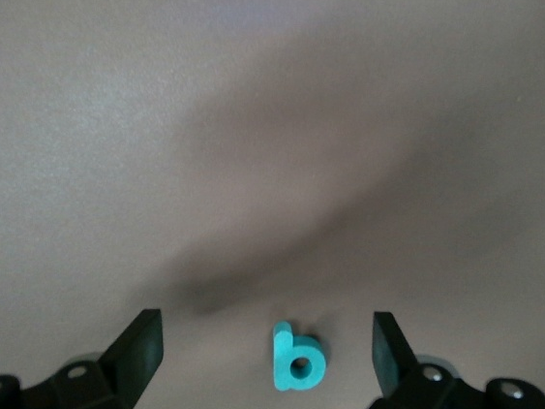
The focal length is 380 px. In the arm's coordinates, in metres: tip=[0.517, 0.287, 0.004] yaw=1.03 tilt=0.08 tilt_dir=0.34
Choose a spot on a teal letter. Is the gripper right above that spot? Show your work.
Teal letter: at (289, 348)
Where the gripper would land: (270, 308)
Gap right in the image ≈ 0.008 m
Gap up in the image ≈ -0.016 m
Image right, in the arm's axes = (cos(yaw), sin(yaw)) = (cos(1.03), sin(1.03)) = (0.515, 0.857)
Image up, in the arm's axes = (-sin(yaw), cos(yaw)) = (-0.857, 0.515)
Move = gap right · image right + gap up · image up = 0.008 · (0.515, 0.857) + (-0.016) · (-0.857, 0.515) = (0.018, -0.001) m
Target = tip + move = (0.517, 0.287) + (0.018, -0.001) = (0.535, 0.286) m
Length of the move = √(0.018² + (-0.001)²) = 0.018 m
Lined up (within 0.02 m)? 0.018 < 0.02, so yes
